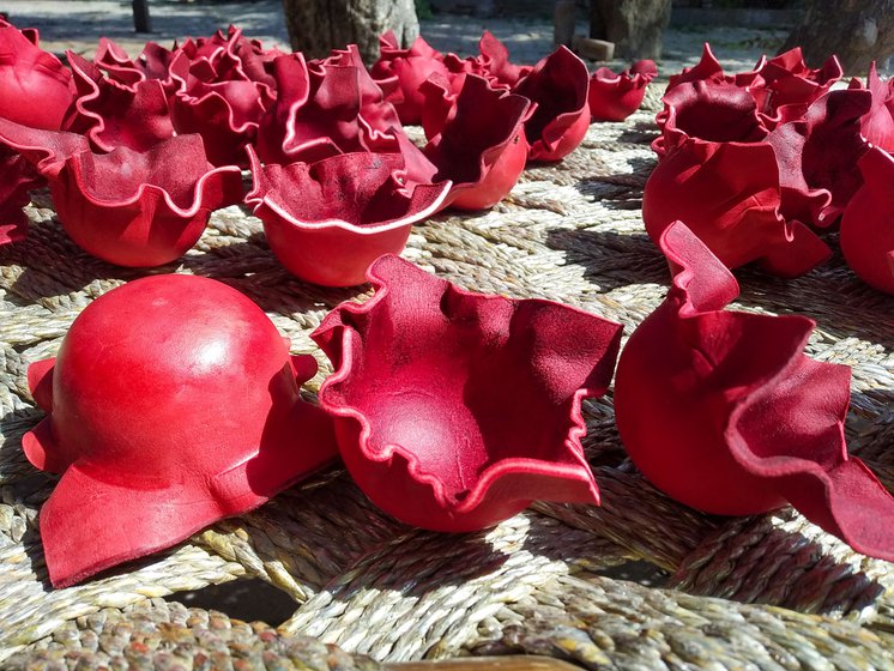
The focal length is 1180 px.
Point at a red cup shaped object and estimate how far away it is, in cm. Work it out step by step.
Position in the image: (165, 421)
Opposite edges: (41, 531), (273, 327)
Size in the image = √((273 − 41)² + (531 − 327)²) = 309 px
Actual size ≈ 11.3 cm
Depth = focal length × actual size / size in the image = 1180 × 11.3 / 309 = 43.2 cm
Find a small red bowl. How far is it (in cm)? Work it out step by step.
Position in the image: (463, 397)
Opposite edges: (312, 337), (585, 430)
Size in the image = √((585 − 312)² + (430 − 337)²) = 288 px
Actual size ≈ 11.2 cm
Depth = focal length × actual size / size in the image = 1180 × 11.2 / 288 = 45.9 cm
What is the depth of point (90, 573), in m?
0.415
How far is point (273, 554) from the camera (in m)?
0.437
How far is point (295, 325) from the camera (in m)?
0.574
